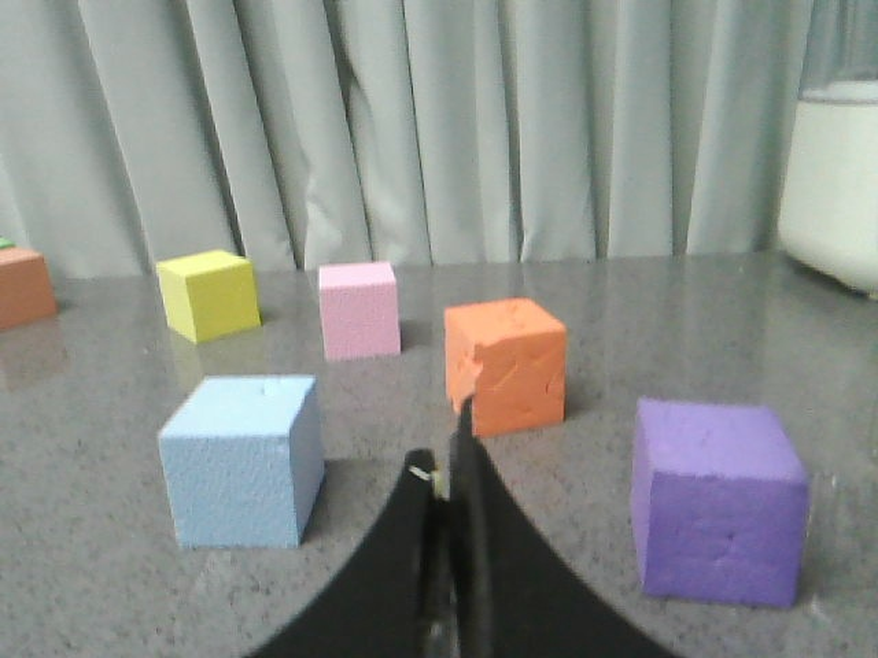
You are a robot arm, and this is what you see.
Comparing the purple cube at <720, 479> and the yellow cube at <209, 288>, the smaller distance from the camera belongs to the purple cube.
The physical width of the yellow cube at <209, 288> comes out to 0.081 m.
